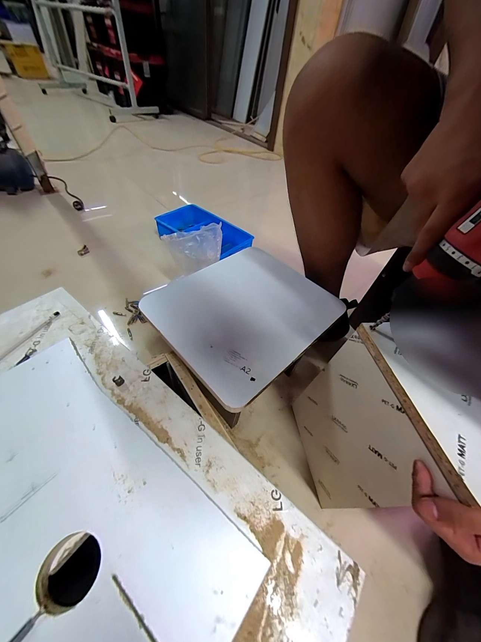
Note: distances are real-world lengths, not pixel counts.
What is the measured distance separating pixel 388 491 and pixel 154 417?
30.9 cm

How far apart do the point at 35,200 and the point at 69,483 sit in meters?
1.194

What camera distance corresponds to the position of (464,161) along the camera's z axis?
20.8 centimetres

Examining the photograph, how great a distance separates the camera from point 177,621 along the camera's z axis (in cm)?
19.1

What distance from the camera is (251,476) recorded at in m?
0.277

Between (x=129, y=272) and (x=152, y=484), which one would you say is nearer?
(x=152, y=484)

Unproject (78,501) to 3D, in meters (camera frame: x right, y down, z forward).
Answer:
(-0.165, 0.185, 0.233)

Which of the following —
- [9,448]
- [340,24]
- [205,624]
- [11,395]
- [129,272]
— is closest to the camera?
[205,624]

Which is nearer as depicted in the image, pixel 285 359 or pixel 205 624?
pixel 205 624

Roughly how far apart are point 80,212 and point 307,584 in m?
1.260

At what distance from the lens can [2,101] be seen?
0.784 meters

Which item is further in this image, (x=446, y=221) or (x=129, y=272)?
(x=129, y=272)

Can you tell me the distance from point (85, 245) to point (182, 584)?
936 millimetres

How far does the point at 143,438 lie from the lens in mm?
276

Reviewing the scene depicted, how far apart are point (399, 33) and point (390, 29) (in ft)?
0.248

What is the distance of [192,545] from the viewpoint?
221mm

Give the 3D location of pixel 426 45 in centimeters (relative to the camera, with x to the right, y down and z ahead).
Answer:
(132.2, -195.9, 163.1)

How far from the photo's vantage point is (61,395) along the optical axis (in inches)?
11.62

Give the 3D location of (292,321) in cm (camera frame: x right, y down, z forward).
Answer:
(9.3, 0.2, 40.8)

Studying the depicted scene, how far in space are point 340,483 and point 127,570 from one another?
1.035 ft

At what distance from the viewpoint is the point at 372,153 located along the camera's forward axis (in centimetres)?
31.3

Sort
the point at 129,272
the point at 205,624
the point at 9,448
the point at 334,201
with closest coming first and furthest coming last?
the point at 205,624
the point at 9,448
the point at 334,201
the point at 129,272

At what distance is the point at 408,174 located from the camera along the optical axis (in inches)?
10.06
